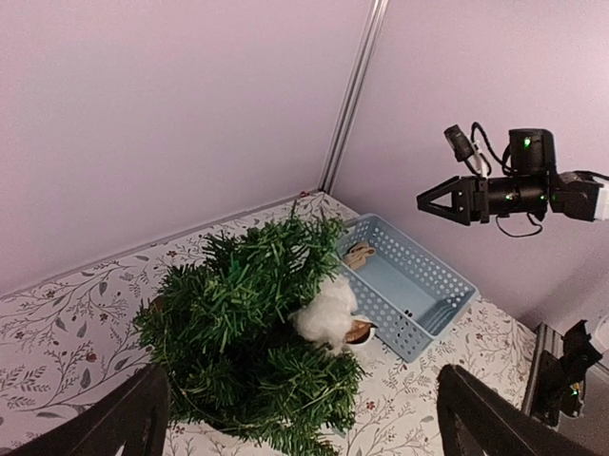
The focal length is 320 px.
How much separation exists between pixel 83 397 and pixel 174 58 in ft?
1.658

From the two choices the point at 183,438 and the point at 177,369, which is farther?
the point at 183,438

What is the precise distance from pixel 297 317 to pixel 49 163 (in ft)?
1.397

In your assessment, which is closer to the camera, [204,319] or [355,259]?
[204,319]

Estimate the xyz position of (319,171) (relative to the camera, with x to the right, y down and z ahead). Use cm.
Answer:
(5.2, -15.2, 93.5)

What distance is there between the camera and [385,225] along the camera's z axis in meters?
0.699

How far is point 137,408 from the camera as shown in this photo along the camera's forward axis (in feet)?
0.238

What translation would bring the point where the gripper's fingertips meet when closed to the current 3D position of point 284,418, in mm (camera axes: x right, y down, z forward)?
(-12, 82, 102)

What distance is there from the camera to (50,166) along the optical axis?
37.4cm

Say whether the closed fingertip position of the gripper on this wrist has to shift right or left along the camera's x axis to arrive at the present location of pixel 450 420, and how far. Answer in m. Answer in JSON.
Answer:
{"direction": "right", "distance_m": 0.046}

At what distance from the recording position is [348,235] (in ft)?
2.221

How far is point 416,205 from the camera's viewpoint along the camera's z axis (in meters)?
0.815

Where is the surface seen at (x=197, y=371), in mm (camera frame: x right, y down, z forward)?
(-68, 97, 190)

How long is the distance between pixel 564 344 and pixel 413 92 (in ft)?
2.177

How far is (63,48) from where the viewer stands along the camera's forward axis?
0.304 metres

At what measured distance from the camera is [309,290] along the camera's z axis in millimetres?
217

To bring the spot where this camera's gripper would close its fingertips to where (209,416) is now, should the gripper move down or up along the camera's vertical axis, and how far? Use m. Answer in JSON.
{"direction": "down", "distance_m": 0.080}

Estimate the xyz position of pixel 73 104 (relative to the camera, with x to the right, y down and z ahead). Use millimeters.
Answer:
(-321, -168, 359)

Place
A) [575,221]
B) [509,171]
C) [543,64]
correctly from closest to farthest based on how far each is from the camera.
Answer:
[509,171] < [543,64] < [575,221]

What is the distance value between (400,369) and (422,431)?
11.5cm

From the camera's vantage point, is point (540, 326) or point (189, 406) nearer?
point (189, 406)

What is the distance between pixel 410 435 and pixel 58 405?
0.470m

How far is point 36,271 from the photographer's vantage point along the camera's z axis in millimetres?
421

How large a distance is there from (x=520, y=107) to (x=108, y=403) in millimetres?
791

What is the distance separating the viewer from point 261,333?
0.206m

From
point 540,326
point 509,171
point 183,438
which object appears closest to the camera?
point 183,438

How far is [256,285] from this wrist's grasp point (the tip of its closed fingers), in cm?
10.8
